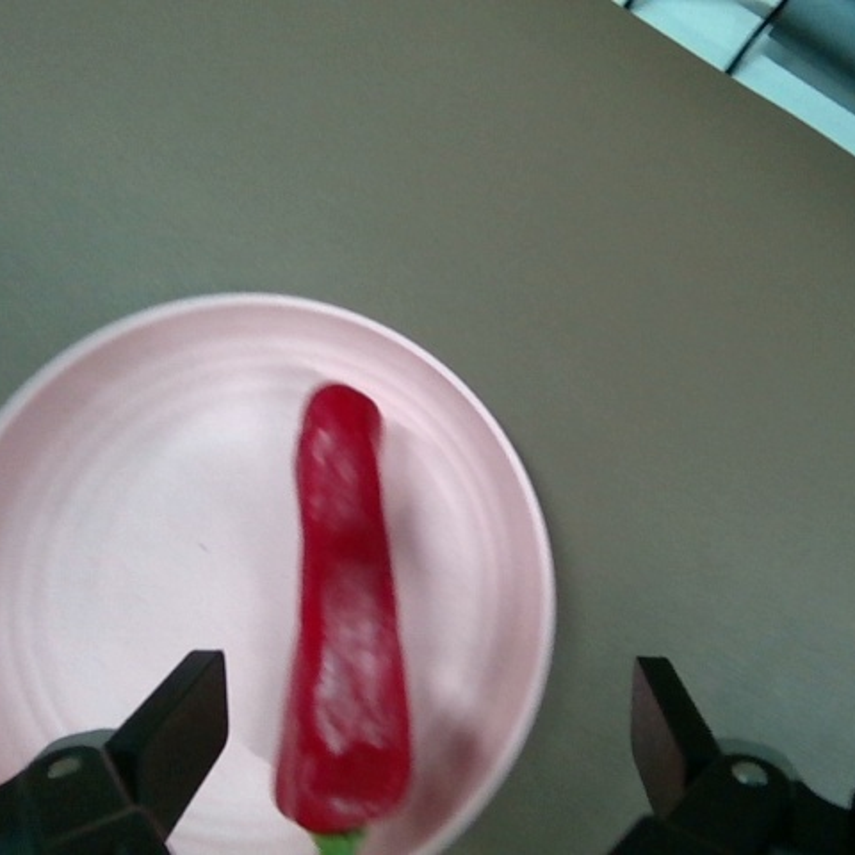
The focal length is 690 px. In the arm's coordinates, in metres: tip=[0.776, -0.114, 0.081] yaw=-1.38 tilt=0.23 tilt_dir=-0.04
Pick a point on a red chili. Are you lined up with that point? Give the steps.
Red chili: at (344, 604)
Where the gripper would land: (434, 644)
Offset right in the picture ≈ -0.025 m
Offset up in the picture ≈ 0.018 m
Picture right, in the arm's axes = (cos(yaw), sin(yaw)) = (cos(-1.38), sin(-1.38)) = (0.190, -0.982)
Picture up, in the arm's axes = (-sin(yaw), cos(yaw)) = (0.982, 0.190)
Move = offset right · picture right + offset up · picture up = -0.025 · (0.190, -0.982) + 0.018 · (0.982, 0.190) = (0.013, 0.028) m
Target = tip + move = (0.776, -0.114) + (0.013, 0.028) = (0.789, -0.086) m
Distance to move = √(0.013² + 0.028²) = 0.031 m
Lined up (within 0.02 m)? 0.031 ≥ 0.02, so no
